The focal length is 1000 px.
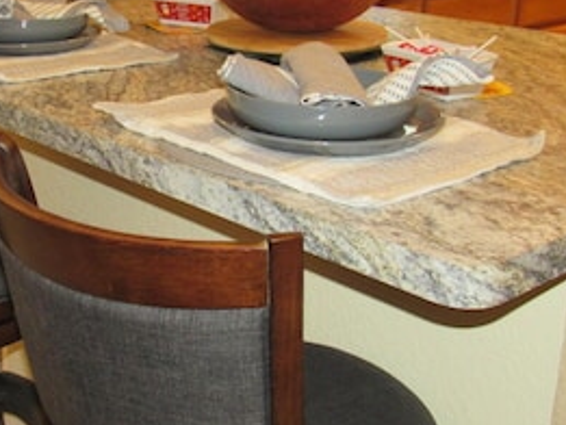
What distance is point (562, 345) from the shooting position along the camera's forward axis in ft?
3.83

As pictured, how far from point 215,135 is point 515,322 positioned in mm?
420

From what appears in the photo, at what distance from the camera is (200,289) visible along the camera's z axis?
2.55ft

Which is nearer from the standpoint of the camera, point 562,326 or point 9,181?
point 9,181

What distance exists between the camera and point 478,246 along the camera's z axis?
0.88 m

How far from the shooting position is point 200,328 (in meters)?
0.80

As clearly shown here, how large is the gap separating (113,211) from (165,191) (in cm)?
79

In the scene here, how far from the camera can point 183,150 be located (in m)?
1.12

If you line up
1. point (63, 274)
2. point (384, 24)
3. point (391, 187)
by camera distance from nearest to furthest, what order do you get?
1. point (63, 274)
2. point (391, 187)
3. point (384, 24)

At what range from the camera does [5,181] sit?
95 centimetres

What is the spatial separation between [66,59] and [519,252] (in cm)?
90

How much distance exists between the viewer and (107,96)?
1.37 m

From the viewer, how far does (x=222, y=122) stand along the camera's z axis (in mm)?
1166

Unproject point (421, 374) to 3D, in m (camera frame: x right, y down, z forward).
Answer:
(0.19, 0.22, 1.40)

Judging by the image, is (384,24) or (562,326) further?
(384,24)

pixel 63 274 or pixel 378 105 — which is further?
pixel 378 105

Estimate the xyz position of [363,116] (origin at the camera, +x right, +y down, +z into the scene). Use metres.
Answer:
(0.08, -0.10, 1.09)

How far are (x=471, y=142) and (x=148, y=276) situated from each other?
52 centimetres

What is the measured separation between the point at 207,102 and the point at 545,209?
0.50 metres

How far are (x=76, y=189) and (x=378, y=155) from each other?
99 centimetres

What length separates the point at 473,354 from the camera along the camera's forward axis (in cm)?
132

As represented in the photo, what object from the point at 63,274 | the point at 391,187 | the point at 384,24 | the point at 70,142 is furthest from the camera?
the point at 384,24

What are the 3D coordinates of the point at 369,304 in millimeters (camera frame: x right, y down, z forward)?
(122, 132, 1470)
